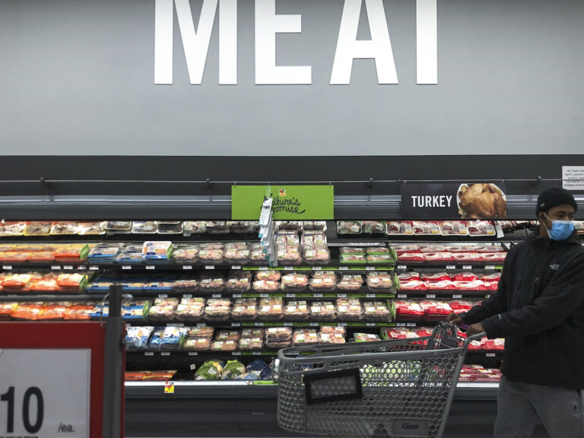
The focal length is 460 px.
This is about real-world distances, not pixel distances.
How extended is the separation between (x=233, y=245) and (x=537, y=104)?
3.33 metres

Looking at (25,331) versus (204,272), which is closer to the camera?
(25,331)

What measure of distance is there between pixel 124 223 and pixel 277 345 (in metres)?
1.85

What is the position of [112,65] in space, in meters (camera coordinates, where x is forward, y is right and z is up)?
(4.53, -1.82, 1.55)

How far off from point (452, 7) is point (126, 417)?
191 inches

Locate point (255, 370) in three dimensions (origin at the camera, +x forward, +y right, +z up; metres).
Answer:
(3.88, -0.31, -1.29)

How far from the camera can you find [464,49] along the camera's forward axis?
4.72 m

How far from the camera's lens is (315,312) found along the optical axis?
4.06m

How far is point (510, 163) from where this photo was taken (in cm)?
451

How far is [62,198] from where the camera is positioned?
13.5 feet

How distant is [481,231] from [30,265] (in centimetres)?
416

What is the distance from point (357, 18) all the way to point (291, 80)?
91cm

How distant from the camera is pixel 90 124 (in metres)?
4.50

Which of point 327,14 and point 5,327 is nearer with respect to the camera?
point 5,327

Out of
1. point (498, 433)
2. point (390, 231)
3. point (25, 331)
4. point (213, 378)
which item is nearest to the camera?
point (25, 331)

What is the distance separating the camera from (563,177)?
14.9ft

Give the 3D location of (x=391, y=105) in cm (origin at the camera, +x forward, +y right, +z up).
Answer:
(465, 100, 114)

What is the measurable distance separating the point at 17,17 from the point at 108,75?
3.66ft

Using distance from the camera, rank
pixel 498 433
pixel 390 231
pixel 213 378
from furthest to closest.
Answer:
pixel 390 231
pixel 213 378
pixel 498 433

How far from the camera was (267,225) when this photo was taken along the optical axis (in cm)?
309

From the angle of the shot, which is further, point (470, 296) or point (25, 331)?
point (470, 296)

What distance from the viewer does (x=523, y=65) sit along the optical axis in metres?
4.74

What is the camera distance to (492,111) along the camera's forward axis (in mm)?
4701
